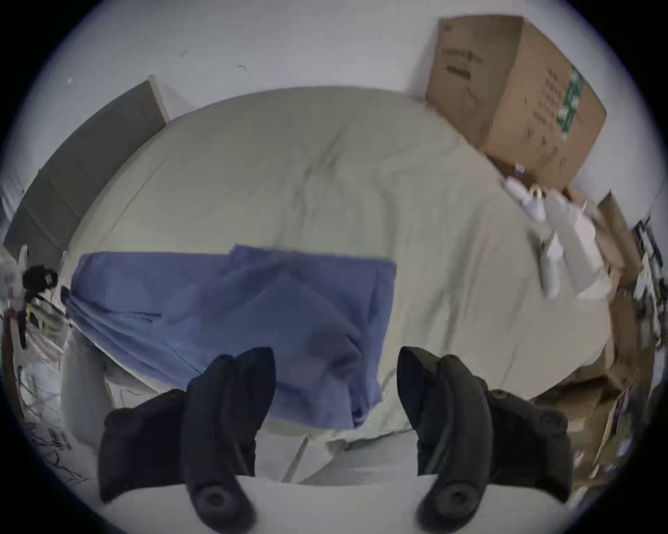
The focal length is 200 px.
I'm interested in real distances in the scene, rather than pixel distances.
[INFO] spatial distance the spot at pixel x=286, y=378 to the spot at pixel x=190, y=185: 39 cm
[INFO] closest between the spot at pixel x=358, y=249 and the spot at pixel x=286, y=378: the spot at pixel x=286, y=378
[INFO] the spot at pixel x=190, y=185 farther than the spot at pixel x=340, y=282 by: 10 cm
[INFO] the spot at pixel x=233, y=228 depth from viewpoint: 26 cm
[INFO] the spot at pixel x=219, y=243 compared to the spot at pixel x=299, y=360, nearer: the spot at pixel x=299, y=360
[INFO] point-to-point distance the spot at pixel x=358, y=249–the spot at pixel x=233, y=228: 18 cm
